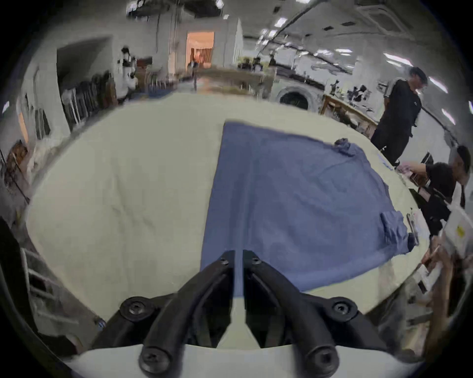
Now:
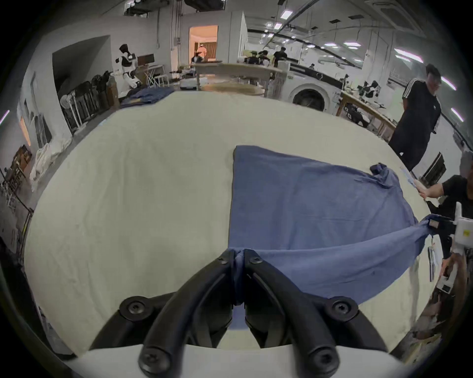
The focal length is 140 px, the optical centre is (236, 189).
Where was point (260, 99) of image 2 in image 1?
[250, 99]
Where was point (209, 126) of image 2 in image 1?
[208, 112]
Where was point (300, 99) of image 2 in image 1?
[288, 101]
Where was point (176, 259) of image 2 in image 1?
[187, 168]
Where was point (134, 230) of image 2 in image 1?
[157, 158]
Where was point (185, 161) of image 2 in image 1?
[193, 127]
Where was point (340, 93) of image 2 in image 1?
[322, 95]
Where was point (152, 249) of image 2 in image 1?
[170, 165]
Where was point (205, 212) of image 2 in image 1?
[206, 149]
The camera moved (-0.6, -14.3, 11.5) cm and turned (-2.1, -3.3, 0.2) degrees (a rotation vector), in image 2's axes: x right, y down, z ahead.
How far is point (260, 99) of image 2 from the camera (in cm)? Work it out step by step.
Same point in image 1: (250, 99)
Lens distortion: too large to triangulate
Depth by eye ≈ 65.4 cm
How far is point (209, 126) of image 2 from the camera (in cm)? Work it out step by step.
Same point in image 1: (208, 112)
Lens distortion: too large to triangulate
Depth by eye ≈ 37.3 cm
